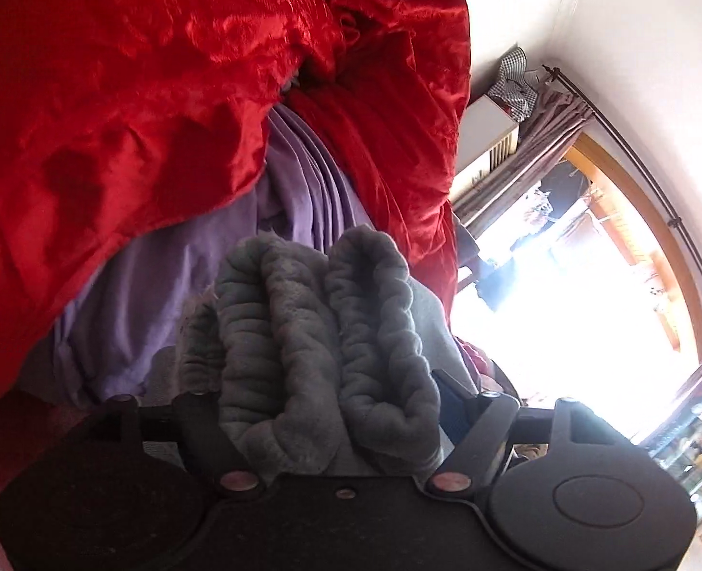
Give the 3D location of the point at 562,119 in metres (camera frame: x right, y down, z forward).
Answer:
(1.434, -1.131, 1.918)

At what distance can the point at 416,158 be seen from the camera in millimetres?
499

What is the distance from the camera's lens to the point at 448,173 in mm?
551

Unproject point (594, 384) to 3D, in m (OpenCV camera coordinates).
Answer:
(2.561, 1.014, 3.002)

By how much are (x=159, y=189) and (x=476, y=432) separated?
19.3 cm

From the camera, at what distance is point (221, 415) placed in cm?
8.5

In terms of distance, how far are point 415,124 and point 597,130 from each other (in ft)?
7.931

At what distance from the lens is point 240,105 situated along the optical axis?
194mm

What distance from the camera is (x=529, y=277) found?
3.027 metres

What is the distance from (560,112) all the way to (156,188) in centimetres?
259.0

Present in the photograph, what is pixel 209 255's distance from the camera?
22.5 cm

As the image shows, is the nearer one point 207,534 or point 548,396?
point 207,534

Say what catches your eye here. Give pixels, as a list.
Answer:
- bright window (575,291)

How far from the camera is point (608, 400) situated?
2724mm

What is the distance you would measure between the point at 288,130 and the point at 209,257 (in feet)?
0.555

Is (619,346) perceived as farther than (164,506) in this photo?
Yes

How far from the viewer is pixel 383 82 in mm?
452

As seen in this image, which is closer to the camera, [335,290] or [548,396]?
[335,290]
